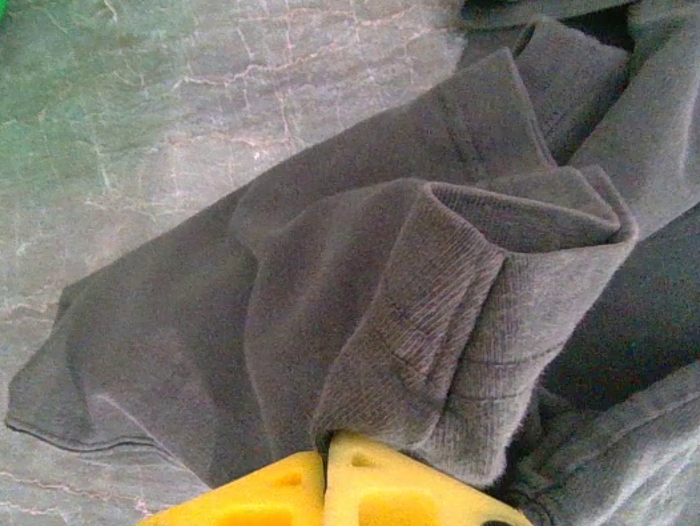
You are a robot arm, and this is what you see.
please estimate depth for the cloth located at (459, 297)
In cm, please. The cloth located at (459, 297) sits about 9.6 cm away.
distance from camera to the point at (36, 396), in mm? About 188 mm.
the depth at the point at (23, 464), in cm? 19.6 cm or so.
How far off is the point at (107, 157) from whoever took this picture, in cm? 20.1 cm.
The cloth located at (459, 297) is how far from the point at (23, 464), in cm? 19.4 cm
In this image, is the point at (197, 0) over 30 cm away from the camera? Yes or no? No
